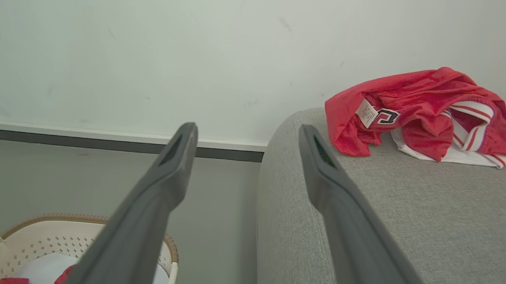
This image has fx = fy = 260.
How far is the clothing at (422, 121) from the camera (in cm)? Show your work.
Real span ≈ 11.2 cm
Opposite edges: (420, 158), (427, 70)
Apparent span = √((427 − 420)² + (158 − 70)²) = 88 px
Distance = focal length × real span ÷ apparent span = 260 × 11.2 ÷ 88 = 33.1 cm
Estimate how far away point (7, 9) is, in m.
0.61
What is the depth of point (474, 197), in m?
0.26
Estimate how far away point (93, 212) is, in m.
0.62
